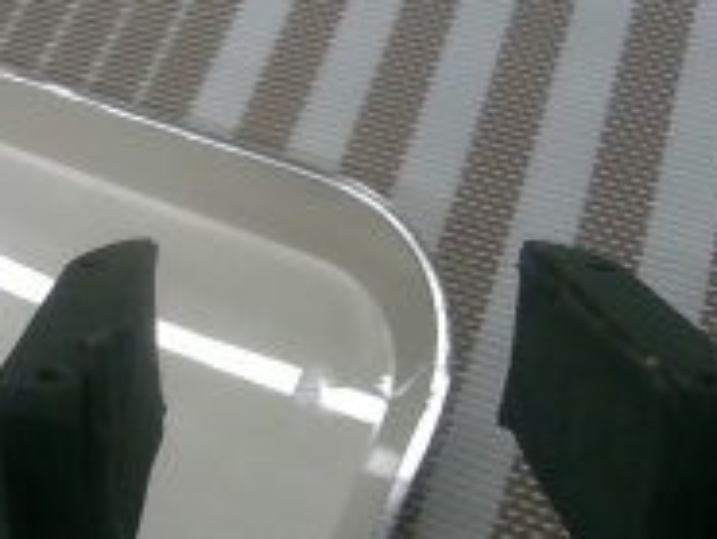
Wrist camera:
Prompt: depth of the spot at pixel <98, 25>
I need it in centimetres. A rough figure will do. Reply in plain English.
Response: Along the camera's viewing axis, the spot at pixel <98, 25> is 18 centimetres out.

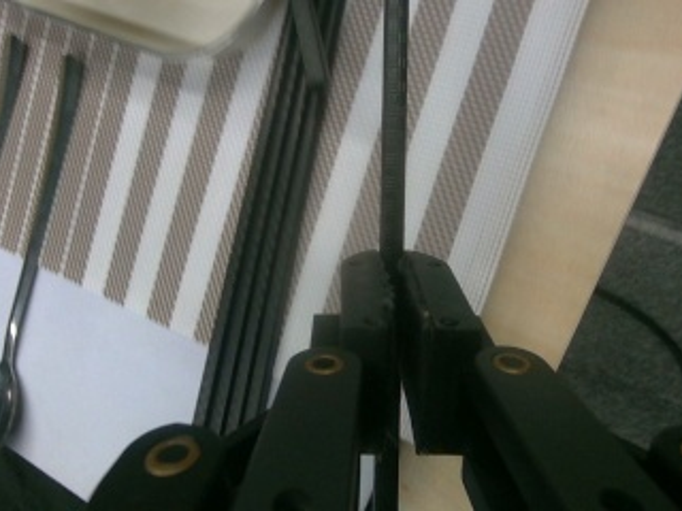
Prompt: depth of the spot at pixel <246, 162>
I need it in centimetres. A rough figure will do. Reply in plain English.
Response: Along the camera's viewing axis, the spot at pixel <246, 162> is 17 centimetres out.

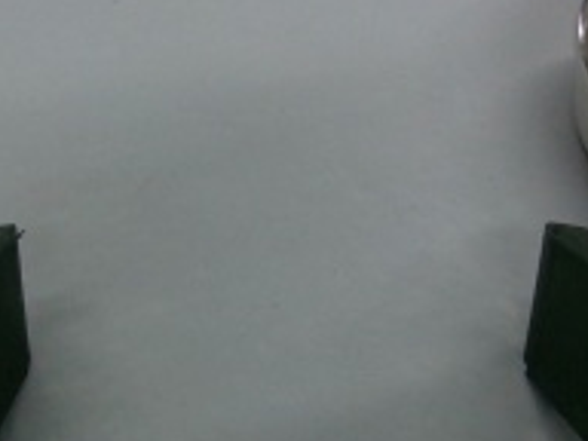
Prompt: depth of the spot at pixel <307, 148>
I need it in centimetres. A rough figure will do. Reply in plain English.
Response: Along the camera's viewing axis, the spot at pixel <307, 148> is 12 centimetres out.

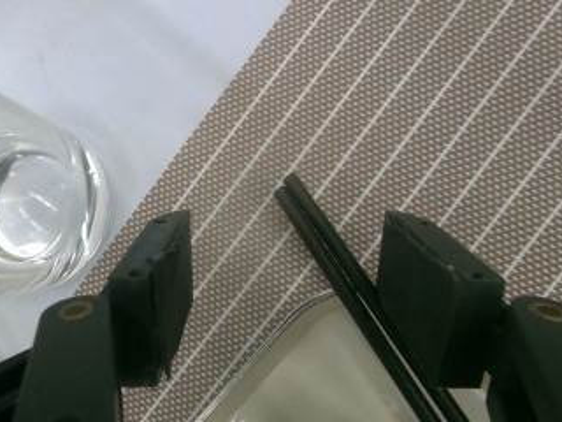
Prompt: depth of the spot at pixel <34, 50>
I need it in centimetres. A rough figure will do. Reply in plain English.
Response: Along the camera's viewing axis, the spot at pixel <34, 50> is 15 centimetres out.

